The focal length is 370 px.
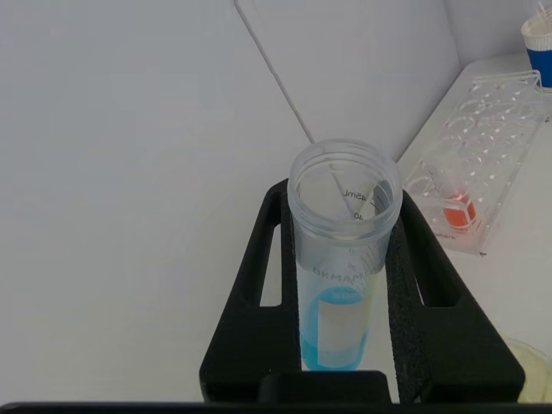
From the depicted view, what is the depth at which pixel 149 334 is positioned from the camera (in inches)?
13.95

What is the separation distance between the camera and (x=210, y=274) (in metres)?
0.386

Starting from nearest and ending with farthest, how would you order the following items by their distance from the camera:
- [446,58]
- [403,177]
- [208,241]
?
[208,241]
[403,177]
[446,58]

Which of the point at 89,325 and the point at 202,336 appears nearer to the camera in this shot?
the point at 89,325

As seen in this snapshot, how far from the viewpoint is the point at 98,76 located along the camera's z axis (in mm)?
289

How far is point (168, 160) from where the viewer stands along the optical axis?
1.097 ft

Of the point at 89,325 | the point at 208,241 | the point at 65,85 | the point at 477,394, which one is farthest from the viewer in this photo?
the point at 208,241

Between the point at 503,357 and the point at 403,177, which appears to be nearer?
the point at 503,357

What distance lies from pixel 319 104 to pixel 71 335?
1.096 ft

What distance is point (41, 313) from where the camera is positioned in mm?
296

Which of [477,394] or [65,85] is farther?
[65,85]

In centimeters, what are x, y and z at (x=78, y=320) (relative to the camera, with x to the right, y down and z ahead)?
(-16.0, 9.2, 31.3)

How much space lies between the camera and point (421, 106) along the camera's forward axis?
0.570m

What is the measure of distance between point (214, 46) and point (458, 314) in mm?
329

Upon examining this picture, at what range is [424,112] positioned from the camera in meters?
0.578

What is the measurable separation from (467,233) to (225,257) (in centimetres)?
25.0

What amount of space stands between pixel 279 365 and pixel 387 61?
51.2 cm

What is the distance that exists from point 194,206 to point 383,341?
9.14 inches

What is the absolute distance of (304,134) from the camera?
0.427 meters

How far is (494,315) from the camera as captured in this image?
0.313 meters

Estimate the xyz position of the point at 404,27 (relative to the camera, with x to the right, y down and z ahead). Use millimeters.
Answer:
(183, -256, 511)

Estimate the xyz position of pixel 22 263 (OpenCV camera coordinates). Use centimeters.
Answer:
(-18.4, 4.1, 28.3)

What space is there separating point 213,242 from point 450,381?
33.3 cm
